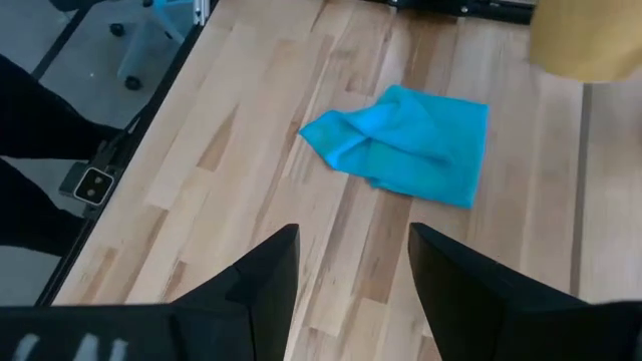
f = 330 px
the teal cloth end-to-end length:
22.8 cm
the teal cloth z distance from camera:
41.9 cm
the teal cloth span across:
14.0 cm
